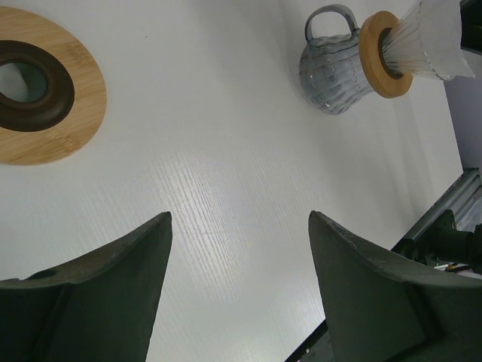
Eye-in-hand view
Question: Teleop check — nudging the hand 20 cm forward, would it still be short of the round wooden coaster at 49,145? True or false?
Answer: False

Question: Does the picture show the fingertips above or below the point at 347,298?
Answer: Above

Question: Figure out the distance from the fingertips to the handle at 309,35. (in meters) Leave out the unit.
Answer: 0.333

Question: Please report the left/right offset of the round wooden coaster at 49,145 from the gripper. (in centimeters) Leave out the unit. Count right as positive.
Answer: -15.2

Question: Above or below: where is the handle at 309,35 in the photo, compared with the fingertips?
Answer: Above

